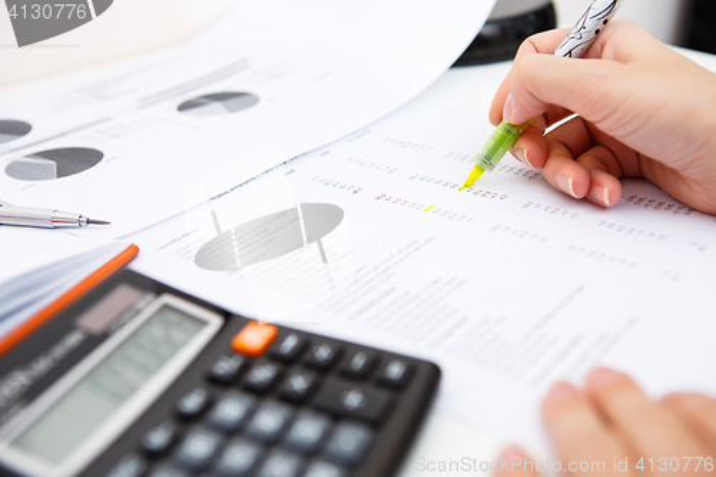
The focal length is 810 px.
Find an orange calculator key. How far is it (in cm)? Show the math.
Position in the image: (254, 338)
Opposite edges: (232, 348), (277, 328)
Size in the image = √((277 − 232)² + (348 − 328)²) = 49 px
Real size ≈ 1.2 cm
Depth = focal length × real size / size in the image = 810 × 1.2 / 49 = 19.8 cm
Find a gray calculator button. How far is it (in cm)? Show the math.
Position in the image: (198, 449)
Opposite edges: (178, 466), (218, 433)
Size in the image = √((218 − 178)² + (466 − 433)²) = 52 px
Real size ≈ 1.2 cm
Depth = focal length × real size / size in the image = 810 × 1.2 / 52 = 18.7 cm
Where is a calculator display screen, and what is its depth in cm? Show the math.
Position in the image: (108, 386)
Opposite edges: (30, 454), (191, 315)
Size in the image = √((191 − 30)² + (454 − 315)²) = 213 px
Real size ≈ 5.1 cm
Depth = focal length × real size / size in the image = 810 × 5.1 / 213 = 19.4 cm
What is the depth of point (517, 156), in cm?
30.8
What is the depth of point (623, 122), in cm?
26.5
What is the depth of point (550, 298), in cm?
22.5
